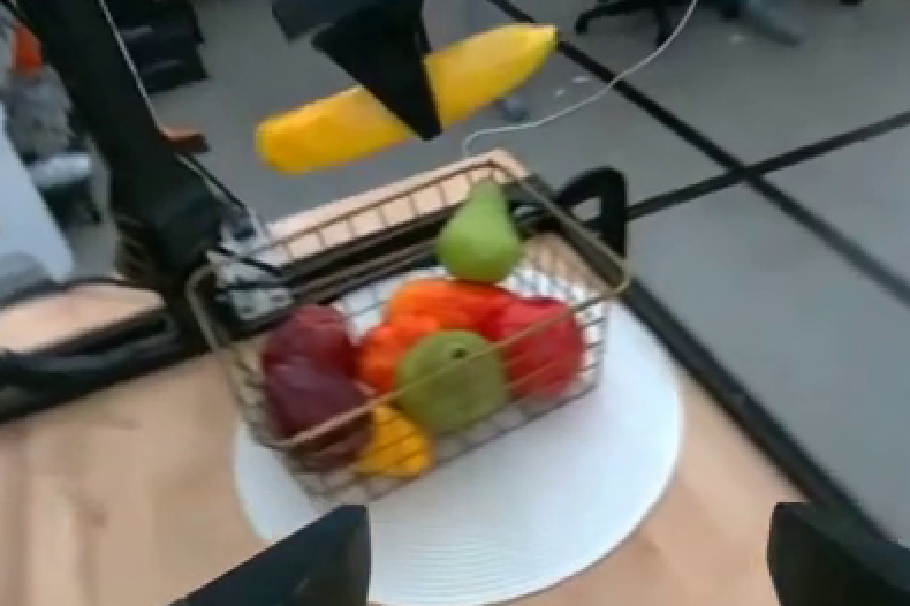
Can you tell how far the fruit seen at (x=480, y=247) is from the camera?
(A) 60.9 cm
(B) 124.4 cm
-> (A)
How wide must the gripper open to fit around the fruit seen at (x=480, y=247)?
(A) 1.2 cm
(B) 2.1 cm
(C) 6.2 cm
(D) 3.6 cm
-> (C)
